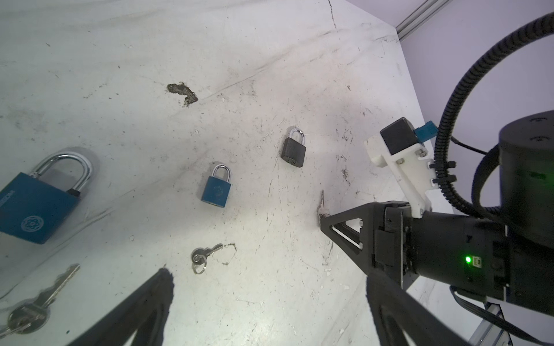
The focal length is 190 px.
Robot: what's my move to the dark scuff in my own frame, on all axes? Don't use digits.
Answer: four inches left; two inches up; seven inches forward
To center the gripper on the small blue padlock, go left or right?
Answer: left
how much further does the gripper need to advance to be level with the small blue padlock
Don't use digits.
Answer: four inches
